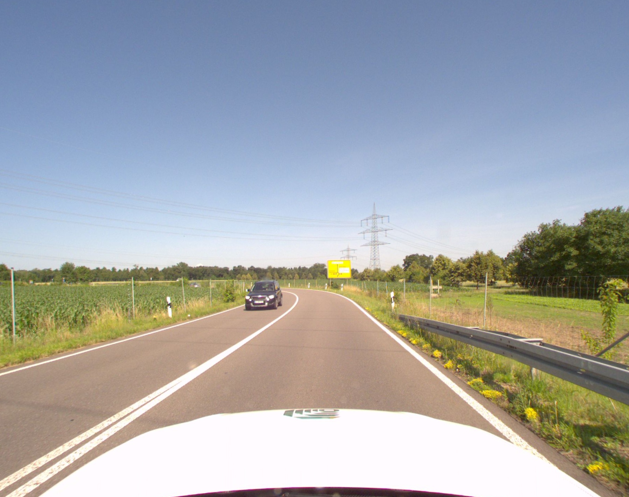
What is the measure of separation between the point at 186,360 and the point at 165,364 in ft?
1.34

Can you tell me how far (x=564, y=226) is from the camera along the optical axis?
3839 cm

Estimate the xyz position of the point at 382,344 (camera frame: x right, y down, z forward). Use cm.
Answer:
(159, 223, 787)

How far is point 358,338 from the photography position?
874 cm

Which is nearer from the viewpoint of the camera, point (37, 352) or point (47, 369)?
point (47, 369)

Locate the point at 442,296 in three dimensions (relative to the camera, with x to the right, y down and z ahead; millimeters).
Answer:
(16011, 6030, 42635)

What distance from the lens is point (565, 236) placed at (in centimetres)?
3618

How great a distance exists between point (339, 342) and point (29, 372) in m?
6.23

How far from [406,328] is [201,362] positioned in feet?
19.8

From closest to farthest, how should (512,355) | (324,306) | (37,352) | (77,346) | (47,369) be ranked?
(512,355) → (47,369) → (37,352) → (77,346) → (324,306)

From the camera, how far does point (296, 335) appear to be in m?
9.27

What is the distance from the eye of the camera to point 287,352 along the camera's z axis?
279 inches

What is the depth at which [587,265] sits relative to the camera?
33.7 m

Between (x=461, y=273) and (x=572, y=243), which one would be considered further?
(x=461, y=273)

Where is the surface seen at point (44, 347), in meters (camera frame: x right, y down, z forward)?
(-6.43, 2.33, 7.78)

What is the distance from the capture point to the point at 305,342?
27.1ft

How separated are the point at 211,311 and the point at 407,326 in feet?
37.3

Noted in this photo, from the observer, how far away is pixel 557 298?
33847 millimetres

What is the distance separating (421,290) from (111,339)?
48110 mm

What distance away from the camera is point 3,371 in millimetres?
6036

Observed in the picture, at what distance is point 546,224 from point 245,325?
143ft

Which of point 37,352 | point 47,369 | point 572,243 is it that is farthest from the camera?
point 572,243

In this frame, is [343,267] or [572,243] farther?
[343,267]
